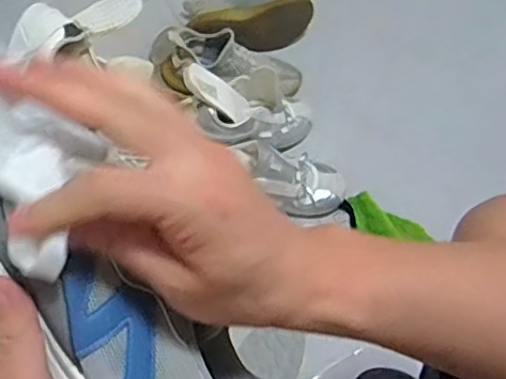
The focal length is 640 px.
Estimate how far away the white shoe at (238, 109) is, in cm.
107.1
